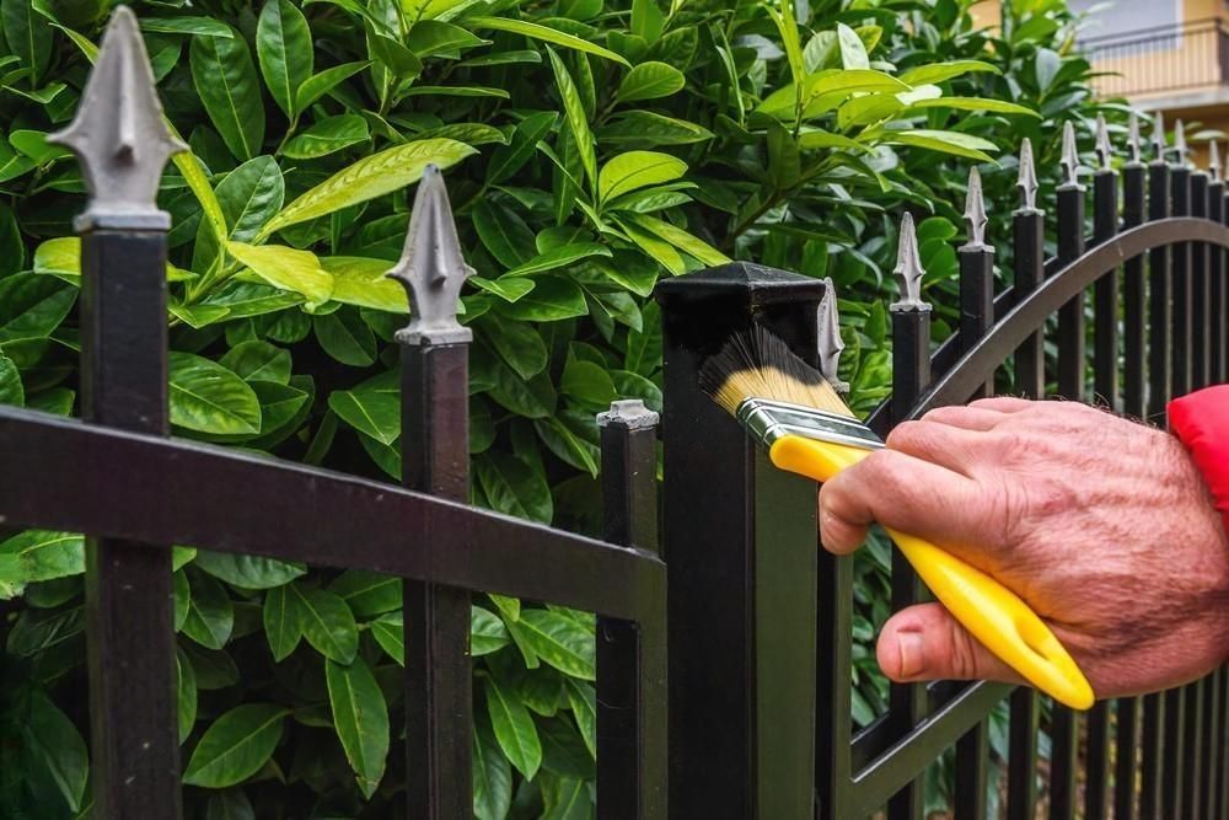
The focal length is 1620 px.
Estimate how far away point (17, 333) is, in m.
1.22
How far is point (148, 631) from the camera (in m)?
1.01
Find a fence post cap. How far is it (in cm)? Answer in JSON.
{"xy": [431, 267], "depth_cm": 108.3}
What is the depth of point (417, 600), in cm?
111.1
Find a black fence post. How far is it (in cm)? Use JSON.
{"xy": [1026, 274], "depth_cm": 169.8}
